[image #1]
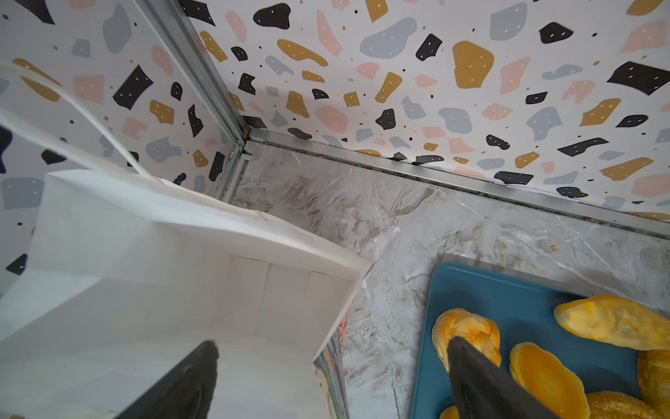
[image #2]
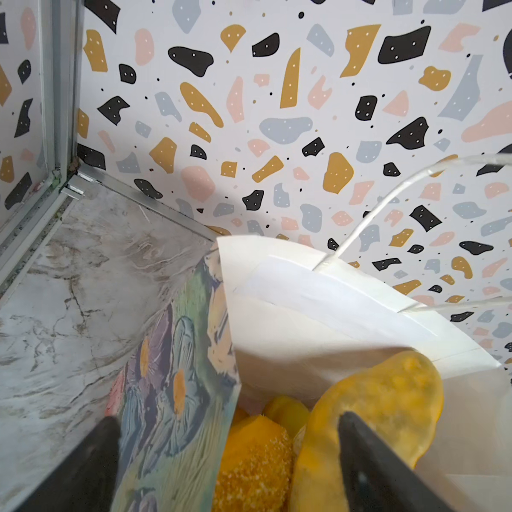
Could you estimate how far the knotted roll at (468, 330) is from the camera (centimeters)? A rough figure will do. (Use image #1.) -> 31 cm
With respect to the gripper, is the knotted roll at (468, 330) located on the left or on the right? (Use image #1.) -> right
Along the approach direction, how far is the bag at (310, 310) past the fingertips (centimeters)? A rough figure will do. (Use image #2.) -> 10 cm
